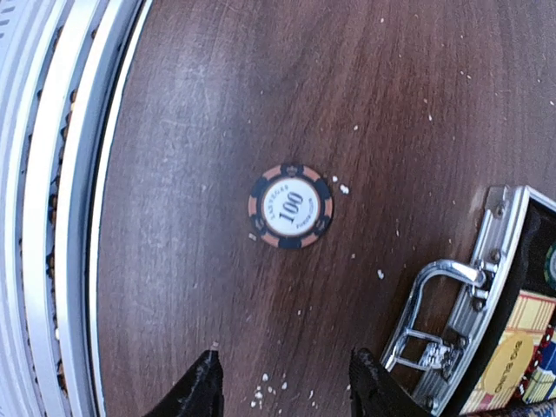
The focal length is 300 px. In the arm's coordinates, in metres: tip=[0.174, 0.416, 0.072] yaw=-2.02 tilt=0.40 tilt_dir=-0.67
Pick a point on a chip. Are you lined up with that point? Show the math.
Chip: at (290, 199)
Going straight down, the gripper lands at: (276, 307)
Error right in the image ≈ 0.008 m
Error up in the image ≈ 0.056 m
Image right, in the arm's axes = (cos(yaw), sin(yaw)) = (cos(-2.02), sin(-2.02)) = (-0.434, -0.901)
Image up, in the arm's axes = (-sin(yaw), cos(yaw)) = (0.901, -0.434)
Move = error right × image right + error up × image up = 0.008 × (-0.434, -0.901) + 0.056 × (0.901, -0.434) = (0.047, -0.032) m
Target = tip + move = (0.174, 0.416) + (0.047, -0.032) = (0.221, 0.384) m
Distance to move = √(0.047² + (-0.032)²) = 0.057 m
Lined up (within 0.02 m)? 0.057 ≥ 0.02, so no
